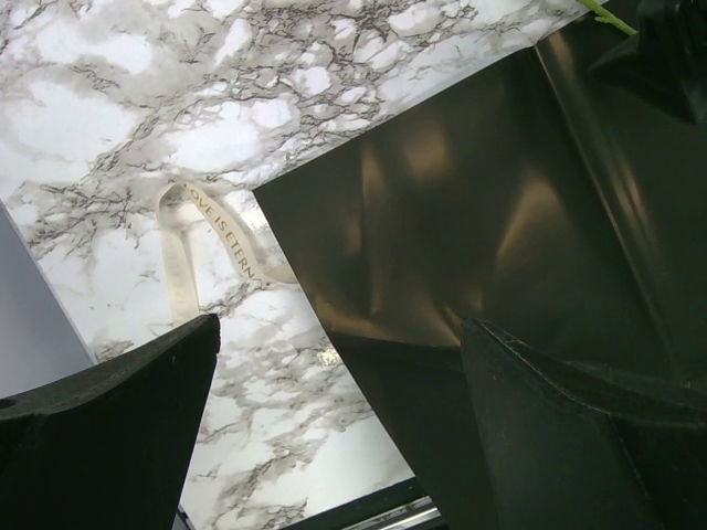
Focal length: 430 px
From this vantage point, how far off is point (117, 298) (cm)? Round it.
39 centimetres
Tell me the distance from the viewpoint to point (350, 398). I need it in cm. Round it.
40 centimetres
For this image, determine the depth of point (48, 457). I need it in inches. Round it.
3 inches
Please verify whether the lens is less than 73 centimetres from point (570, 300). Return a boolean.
True
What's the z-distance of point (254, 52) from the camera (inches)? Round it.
14 inches
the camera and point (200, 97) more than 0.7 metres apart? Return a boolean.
False
